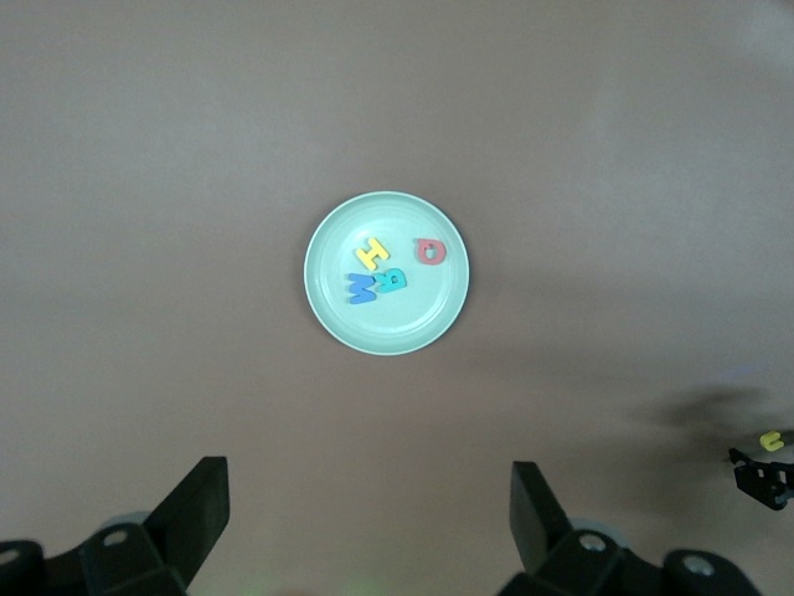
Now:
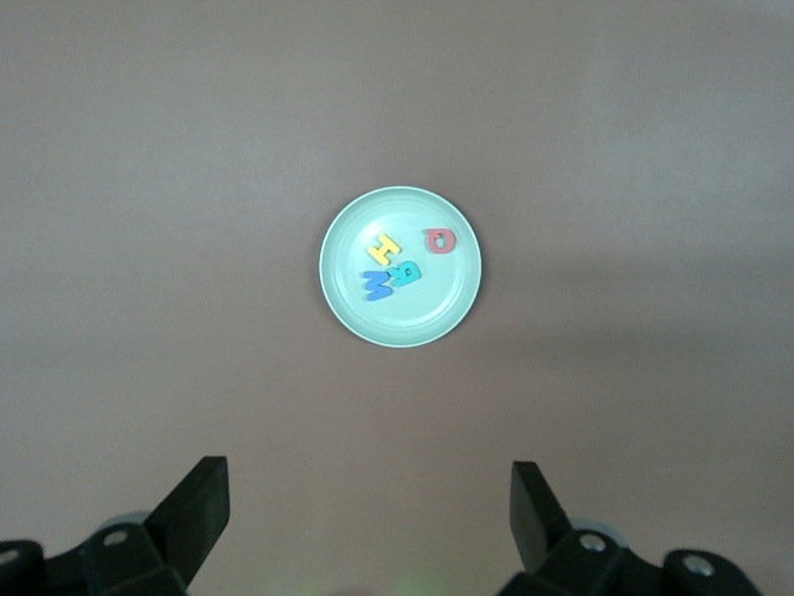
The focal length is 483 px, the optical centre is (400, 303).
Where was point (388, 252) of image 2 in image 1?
[377, 257]
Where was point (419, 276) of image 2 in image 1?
[405, 284]
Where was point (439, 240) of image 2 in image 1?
[429, 251]
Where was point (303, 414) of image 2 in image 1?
[271, 411]
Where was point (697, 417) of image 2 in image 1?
[660, 452]
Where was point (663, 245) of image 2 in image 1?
[647, 281]
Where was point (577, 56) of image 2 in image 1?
[587, 84]
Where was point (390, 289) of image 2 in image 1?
[373, 295]
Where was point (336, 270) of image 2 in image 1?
[321, 269]
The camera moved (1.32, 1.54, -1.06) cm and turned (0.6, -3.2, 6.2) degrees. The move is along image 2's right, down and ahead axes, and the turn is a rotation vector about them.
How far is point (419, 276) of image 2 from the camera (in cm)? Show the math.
Same point in image 1: (405, 284)
Lens distortion: small
With the camera's turn undone = (405, 284) rotated by (-0.6, 3.2, -6.2) degrees = (430, 287)
Disparity in x = 430 - 419 = 11 px
Pixels from centre = 430 - 400 = 30 px
Depth = (focal length * move right - pixels from centre * move ahead) / disparity = (483 * 1.32 - 30 * (-1.06)) / 11 = (637.56 - (-31.8)) / 11 = 669.36 / 11 = 60.9 cm
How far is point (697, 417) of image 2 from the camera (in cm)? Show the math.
Same point in image 1: (660, 452)
Lens distortion: small
With the camera's turn undone = (660, 452) rotated by (-0.6, 3.2, -6.2) degrees = (712, 431)
Disparity in x = 712 - 697 = 15 px
Pixels from centre = 712 - 400 = 312 px
Depth = (focal length * move right - pixels from centre * move ahead) / disparity = (483 * 1.32 - 312 * (-1.06)) / 15 = (637.56 - (-330.72)) / 15 = 968.28 / 15 = 64.6 cm
